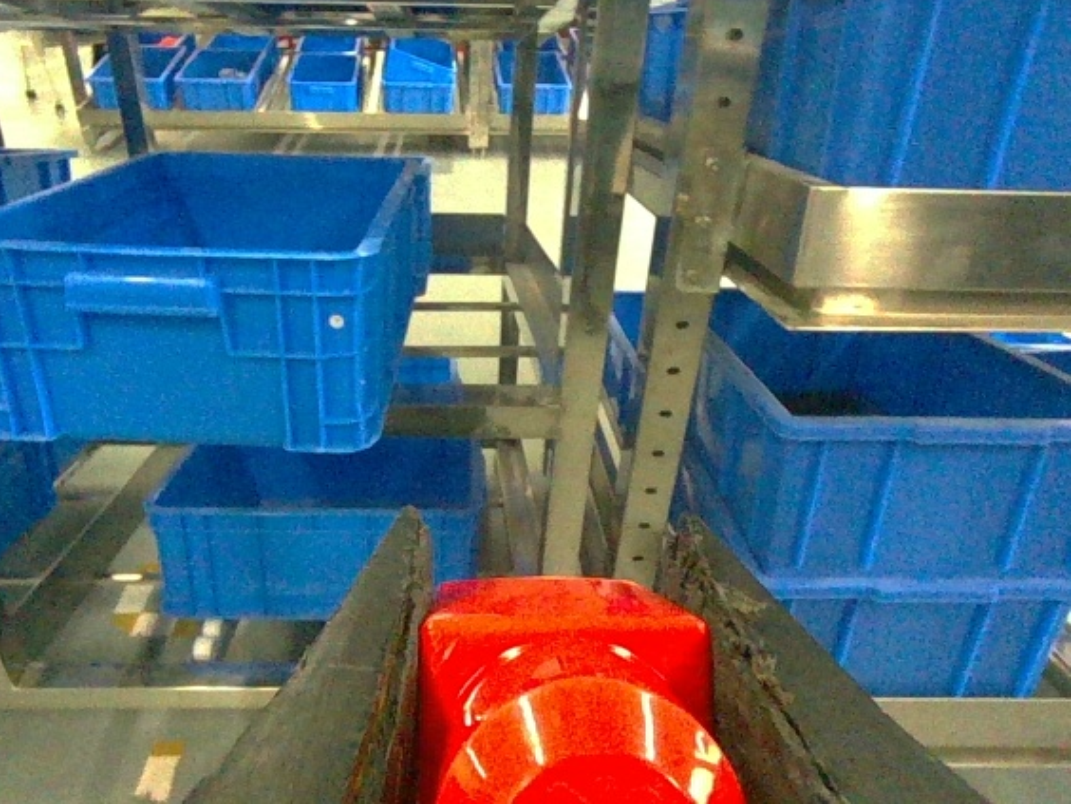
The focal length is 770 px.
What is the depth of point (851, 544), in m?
0.740
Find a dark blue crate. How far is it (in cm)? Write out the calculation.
Location: (266, 533)
Endpoints: (156, 538), (478, 522)
Span in the image = √((478 − 156)² + (538 − 522)²) = 322 px
True span ≈ 40.9 cm
Distance = focal length × true span / span in the image = 770 × 40.9 / 322 = 97.8 cm
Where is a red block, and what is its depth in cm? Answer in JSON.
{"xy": [566, 689], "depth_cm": 6.9}
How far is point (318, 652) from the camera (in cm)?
7.1
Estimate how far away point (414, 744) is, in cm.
8.1
